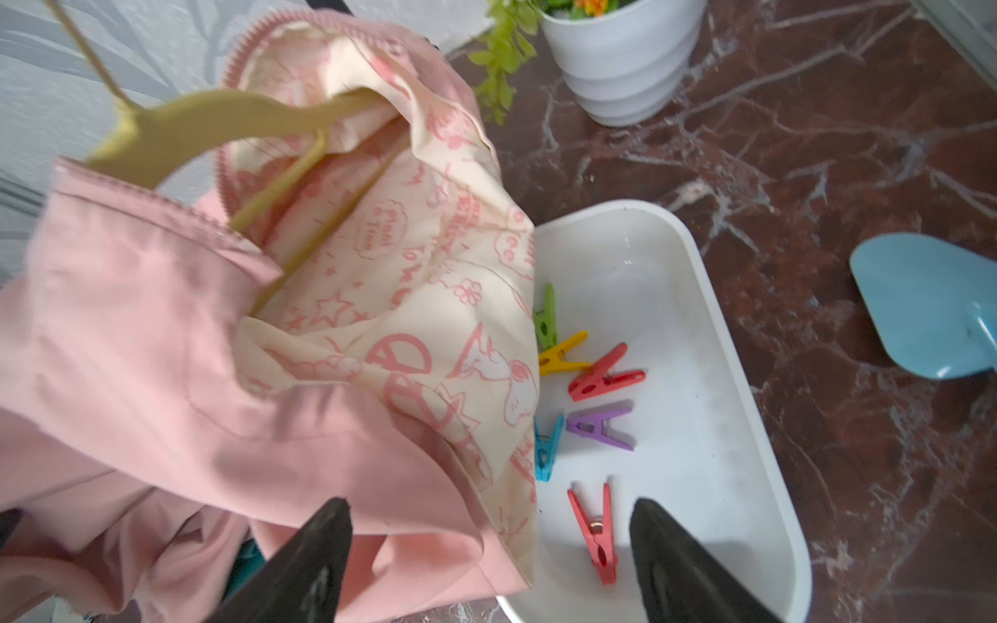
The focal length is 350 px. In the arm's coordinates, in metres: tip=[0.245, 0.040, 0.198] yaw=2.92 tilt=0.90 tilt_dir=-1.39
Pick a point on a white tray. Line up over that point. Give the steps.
White tray: pixel (618, 256)
Going straight down, the gripper lands at: (603, 473)
Gap right in the image ≈ 0.028 m
Gap up in the image ≈ 0.155 m
Image right, in the arm's axes = (cos(yaw), sin(yaw)) = (cos(2.92), sin(2.92)) = (-0.976, 0.220)
Image up, in the arm's axes = (-sin(yaw), cos(yaw)) = (-0.220, -0.976)
Move = gap right * image right + gap up * image up = 0.028 * (-0.976, 0.220) + 0.155 * (-0.220, -0.976) = (-0.061, -0.145) m
Goal = tip + move = (0.245, 0.040) + (-0.061, -0.145) = (0.184, -0.105) m
Distance to move = sqrt((-0.061)^2 + (-0.145)^2) = 0.157 m
Lined up before moving (within 0.02 m)? 0.157 >= 0.02, so no
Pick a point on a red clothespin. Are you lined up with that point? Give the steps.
Red clothespin: pixel (597, 530)
Going straight down, the gripper lands at: (603, 473)
Gap right in the image ≈ -0.008 m
Gap up in the image ≈ -0.036 m
Image right, in the arm's axes = (cos(yaw), sin(yaw)) = (cos(2.92), sin(2.92)) = (-0.976, 0.220)
Image up, in the arm's axes = (-sin(yaw), cos(yaw)) = (-0.220, -0.976)
Move = gap right * image right + gap up * image up = -0.008 * (-0.976, 0.220) + (-0.036) * (-0.220, -0.976) = (0.016, 0.033) m
Goal = tip + move = (0.245, 0.040) + (0.016, 0.033) = (0.261, 0.073) m
Distance to move = sqrt(0.016^2 + 0.033^2) = 0.037 m
Lined up (within 0.02 m)? 0.037 >= 0.02, so no
